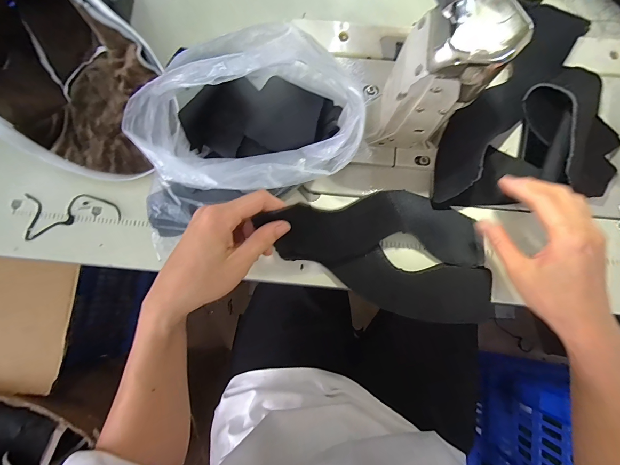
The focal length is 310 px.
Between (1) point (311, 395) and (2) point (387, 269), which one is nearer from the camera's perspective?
(2) point (387, 269)

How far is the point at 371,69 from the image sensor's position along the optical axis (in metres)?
0.399

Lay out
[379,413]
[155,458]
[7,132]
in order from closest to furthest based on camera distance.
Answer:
[155,458], [7,132], [379,413]

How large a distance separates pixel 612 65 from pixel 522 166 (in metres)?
0.187

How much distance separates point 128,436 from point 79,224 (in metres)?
0.242

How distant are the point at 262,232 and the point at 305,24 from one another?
28.3 centimetres

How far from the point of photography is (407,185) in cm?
38.0

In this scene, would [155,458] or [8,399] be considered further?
[8,399]

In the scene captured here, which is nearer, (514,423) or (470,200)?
(470,200)

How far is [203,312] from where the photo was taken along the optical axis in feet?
3.469

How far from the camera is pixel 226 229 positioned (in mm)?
265

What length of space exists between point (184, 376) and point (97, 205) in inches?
9.03

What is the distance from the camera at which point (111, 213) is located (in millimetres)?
378

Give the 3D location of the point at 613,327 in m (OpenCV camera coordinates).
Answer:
(0.259, 0.081, 0.266)

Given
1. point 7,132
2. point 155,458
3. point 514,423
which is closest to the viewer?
point 155,458

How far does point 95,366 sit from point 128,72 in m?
0.500

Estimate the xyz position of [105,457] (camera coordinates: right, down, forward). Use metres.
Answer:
(-0.174, 0.191, 0.265)

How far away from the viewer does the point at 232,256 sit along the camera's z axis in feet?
0.884

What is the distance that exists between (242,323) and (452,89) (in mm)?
514

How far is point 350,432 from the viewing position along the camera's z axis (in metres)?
0.403

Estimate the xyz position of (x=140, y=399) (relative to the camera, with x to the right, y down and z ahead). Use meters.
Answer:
(-0.147, 0.145, 0.270)

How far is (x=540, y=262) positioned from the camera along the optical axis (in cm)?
27.9

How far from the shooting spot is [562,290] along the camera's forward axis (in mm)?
269
